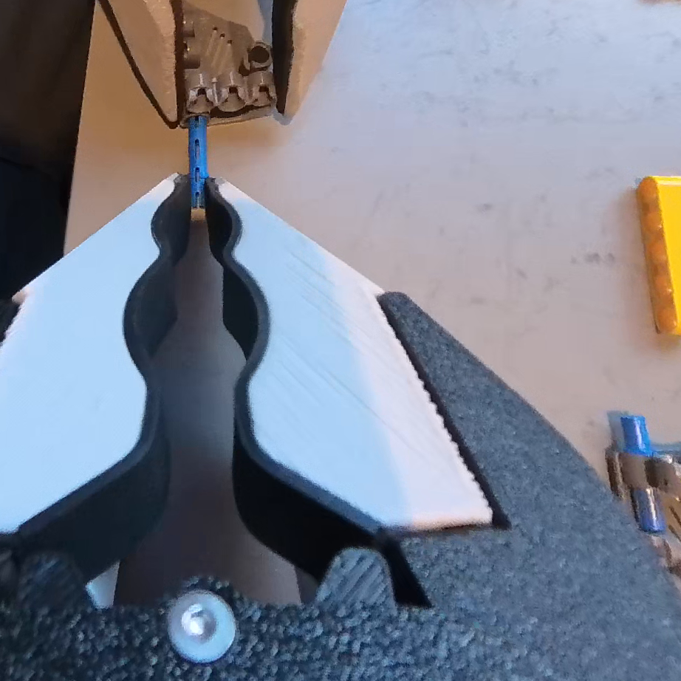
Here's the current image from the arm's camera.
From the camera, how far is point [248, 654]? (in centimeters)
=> 5.4 cm.
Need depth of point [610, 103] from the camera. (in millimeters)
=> 172 mm.
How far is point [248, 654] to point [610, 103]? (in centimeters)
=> 16.8 cm.
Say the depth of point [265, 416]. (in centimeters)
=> 7.8 cm.
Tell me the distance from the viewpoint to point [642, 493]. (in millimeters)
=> 158 mm.
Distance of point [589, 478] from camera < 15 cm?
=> Yes.
